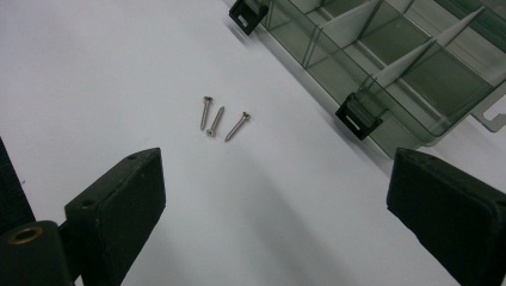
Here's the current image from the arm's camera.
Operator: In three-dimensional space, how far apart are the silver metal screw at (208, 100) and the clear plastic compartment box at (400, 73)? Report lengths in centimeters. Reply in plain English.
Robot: Around 14.4 centimeters, point to point.
